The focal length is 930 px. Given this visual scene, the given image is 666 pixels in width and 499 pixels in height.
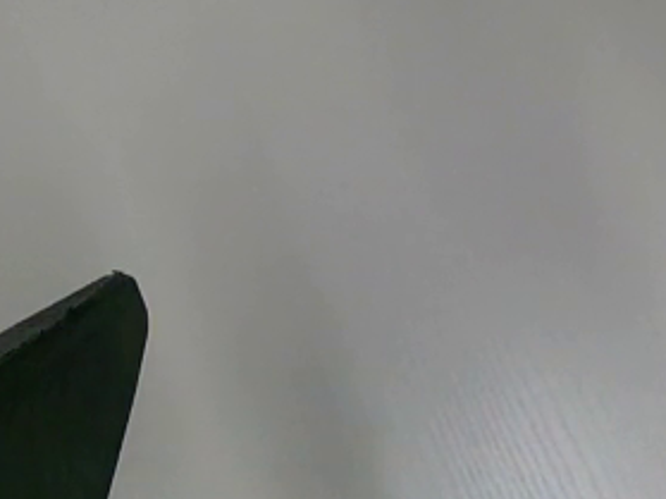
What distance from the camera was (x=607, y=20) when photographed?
0.384 m

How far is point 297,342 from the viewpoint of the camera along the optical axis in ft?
1.163

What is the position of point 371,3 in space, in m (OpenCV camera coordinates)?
(0.016, -0.103, 0.385)

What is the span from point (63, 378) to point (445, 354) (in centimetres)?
24.3

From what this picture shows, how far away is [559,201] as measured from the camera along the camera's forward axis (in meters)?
0.366

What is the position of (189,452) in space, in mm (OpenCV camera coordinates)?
(-50, 72, 346)

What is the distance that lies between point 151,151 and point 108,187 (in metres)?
0.021

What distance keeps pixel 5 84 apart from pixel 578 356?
0.248 meters

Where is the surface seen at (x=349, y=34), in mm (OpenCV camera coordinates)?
(7, -89, 382)

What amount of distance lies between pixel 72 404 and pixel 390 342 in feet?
0.772

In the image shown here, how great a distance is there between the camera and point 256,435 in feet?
1.139

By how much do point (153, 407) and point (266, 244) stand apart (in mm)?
72

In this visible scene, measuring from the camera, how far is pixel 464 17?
38.4cm

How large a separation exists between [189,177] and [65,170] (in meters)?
0.047

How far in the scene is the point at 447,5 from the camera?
1.262 ft

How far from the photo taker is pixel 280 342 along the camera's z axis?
35.5cm

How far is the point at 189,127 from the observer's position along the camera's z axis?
1.223 feet

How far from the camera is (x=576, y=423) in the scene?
1.140 ft
